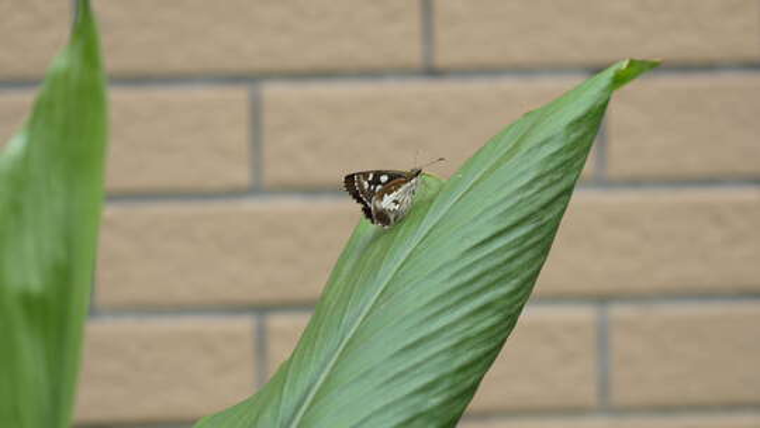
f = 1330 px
So how far away from us is the butterfly in this picture?
Options: 74 cm | 44 cm
Answer: 44 cm
From this vantage point, how far off is the beige brick located at (387, 124)?
Options: 46 cm | 31 cm | 69 cm | 21 cm
Answer: 69 cm
Does the point at (680, 227) sit beyond the 40 cm mark from the camera?
Options: No | Yes
Answer: Yes
How far from the point at (541, 335) is the beige brick located at (387, 124)?
Options: 14 cm | 42 cm | 24 cm
Answer: 14 cm
